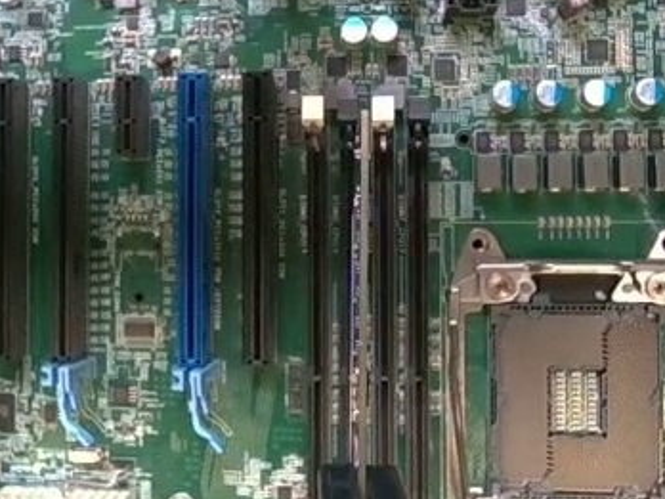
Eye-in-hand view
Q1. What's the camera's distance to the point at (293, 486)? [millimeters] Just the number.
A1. 240

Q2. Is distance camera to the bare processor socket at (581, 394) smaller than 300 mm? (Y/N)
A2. Y

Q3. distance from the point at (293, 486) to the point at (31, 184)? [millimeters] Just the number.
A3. 129

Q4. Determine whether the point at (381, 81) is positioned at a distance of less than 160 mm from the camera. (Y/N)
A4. N

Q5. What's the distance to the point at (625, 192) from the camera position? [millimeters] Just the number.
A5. 231

